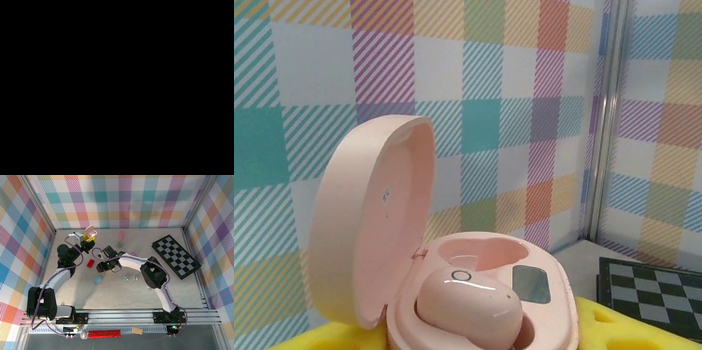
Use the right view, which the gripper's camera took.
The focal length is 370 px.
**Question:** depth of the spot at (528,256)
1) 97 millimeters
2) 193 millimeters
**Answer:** 1

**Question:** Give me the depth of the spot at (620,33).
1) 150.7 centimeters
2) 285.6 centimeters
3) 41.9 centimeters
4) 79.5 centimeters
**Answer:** 4

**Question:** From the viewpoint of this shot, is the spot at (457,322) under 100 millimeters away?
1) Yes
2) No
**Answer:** 1

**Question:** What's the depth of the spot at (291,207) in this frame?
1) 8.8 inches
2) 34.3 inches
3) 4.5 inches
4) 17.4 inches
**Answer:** 4

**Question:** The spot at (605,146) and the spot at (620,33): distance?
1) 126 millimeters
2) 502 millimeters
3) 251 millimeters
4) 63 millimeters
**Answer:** 3

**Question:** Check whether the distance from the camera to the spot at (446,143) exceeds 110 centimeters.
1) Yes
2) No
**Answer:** 2

